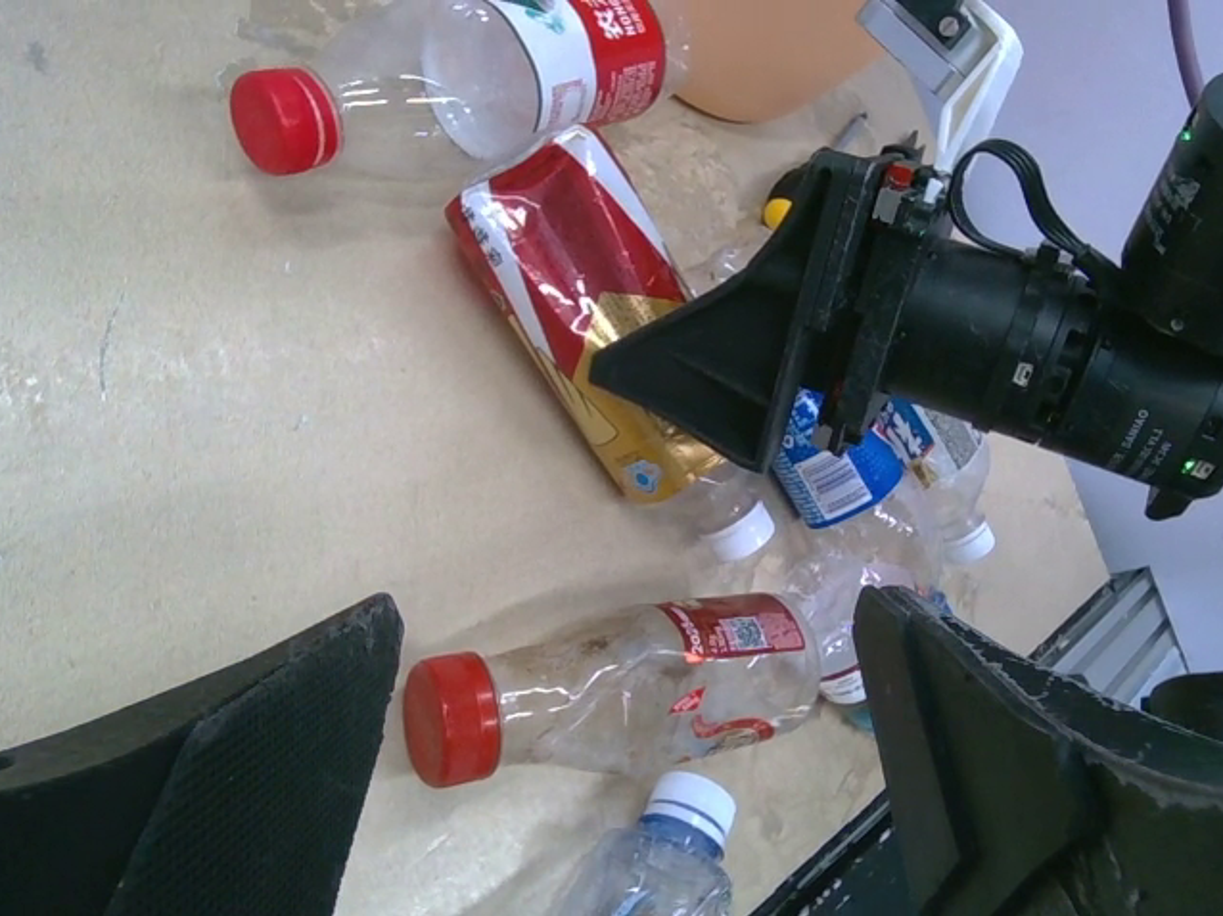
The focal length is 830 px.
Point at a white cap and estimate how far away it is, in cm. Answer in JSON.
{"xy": [692, 800], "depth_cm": 30.2}
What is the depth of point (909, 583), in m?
0.401
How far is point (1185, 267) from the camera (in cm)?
20.9
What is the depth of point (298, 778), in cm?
10.3
